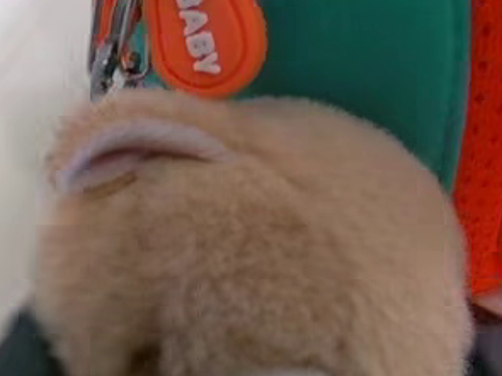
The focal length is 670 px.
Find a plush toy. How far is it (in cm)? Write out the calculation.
Pixel: (251, 356)
Opposite edges: (68, 374), (463, 374)
Size in pixels = 463 - 68 = 395 px
Real size ≈ 4.2 cm
Depth = focal length * real size / size in pixels = 670 * 4.2 / 395 = 7.1 cm
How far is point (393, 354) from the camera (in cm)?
6.6
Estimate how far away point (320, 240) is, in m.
0.069
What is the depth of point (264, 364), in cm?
6.7
